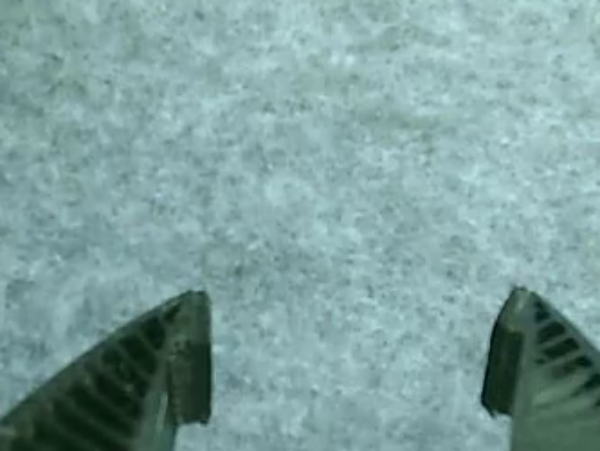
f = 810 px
nearer the camera, the point at (563, 426) or the point at (172, 285)	The point at (563, 426)
range to the point at (433, 2)	143 millimetres
camera-to-point at (388, 345) distance	138 millimetres
the point at (247, 258) range from camera	135 millimetres
range to the point at (256, 18)	137 millimetres
